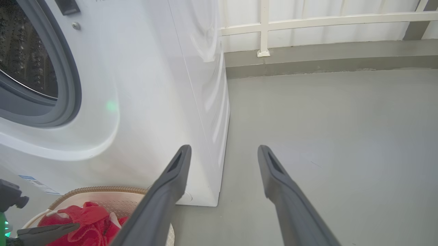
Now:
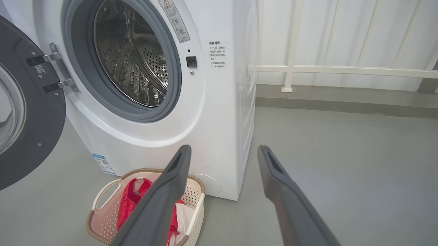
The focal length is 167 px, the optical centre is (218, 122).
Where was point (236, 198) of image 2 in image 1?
[214, 203]
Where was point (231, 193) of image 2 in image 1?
[205, 200]
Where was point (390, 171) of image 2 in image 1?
[392, 134]
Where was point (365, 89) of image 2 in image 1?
[349, 42]
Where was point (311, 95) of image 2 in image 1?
[291, 57]
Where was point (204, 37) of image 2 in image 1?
out of view
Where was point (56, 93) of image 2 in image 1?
out of view
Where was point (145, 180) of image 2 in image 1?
[76, 207]
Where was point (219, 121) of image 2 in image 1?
[153, 109]
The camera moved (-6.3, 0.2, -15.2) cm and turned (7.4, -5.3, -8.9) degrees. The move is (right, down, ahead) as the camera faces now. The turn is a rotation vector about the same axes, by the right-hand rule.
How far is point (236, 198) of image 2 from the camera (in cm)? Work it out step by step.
Same point in image 1: (214, 203)
Lens distortion: small
With the camera's turn undone = (214, 203) rotated by (-7.4, 5.3, 8.9) degrees = (215, 231)
Shift in y = 231 - 198 = 33 px
Pixels from centre = 231 - 122 = 109 px
Depth = (focal length · move down - pixels from centre · move ahead) / shift = (167 · 0.2 - 109 · (-15.2)) / 33 = (33.4 - (-1656.8)) / 33 = 1690.2 / 33 = 51.2 cm
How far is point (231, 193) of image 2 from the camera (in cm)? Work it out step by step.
Same point in image 1: (205, 200)
Lens distortion: small
With the camera's turn undone = (205, 200) rotated by (-7.4, 5.3, 8.9) degrees = (206, 225)
Shift in y = 225 - 193 = 32 px
Pixels from centre = 225 - 122 = 103 px
Depth = (focal length · move down - pixels from centre · move ahead) / shift = (167 · 0.2 - 103 · (-15.2)) / 32 = (33.4 - (-1565.6)) / 32 = 1599 / 32 = 50.0 cm
